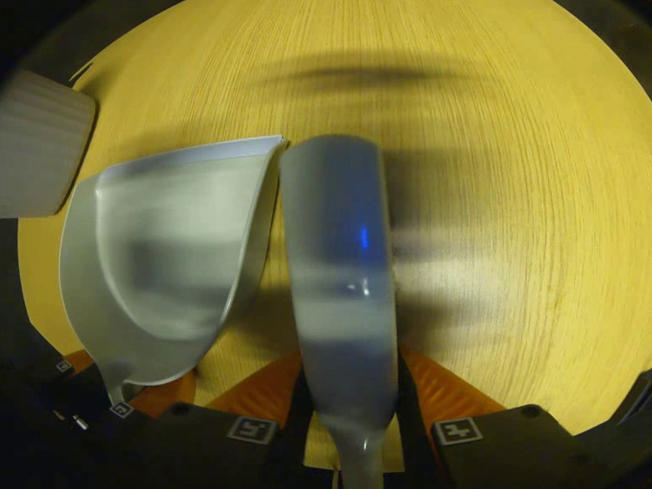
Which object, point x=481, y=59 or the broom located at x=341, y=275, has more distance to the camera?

point x=481, y=59

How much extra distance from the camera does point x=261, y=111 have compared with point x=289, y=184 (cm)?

4.7

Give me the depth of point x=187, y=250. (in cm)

16.2

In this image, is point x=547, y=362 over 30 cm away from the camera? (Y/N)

N

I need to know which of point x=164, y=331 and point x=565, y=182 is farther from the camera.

point x=164, y=331

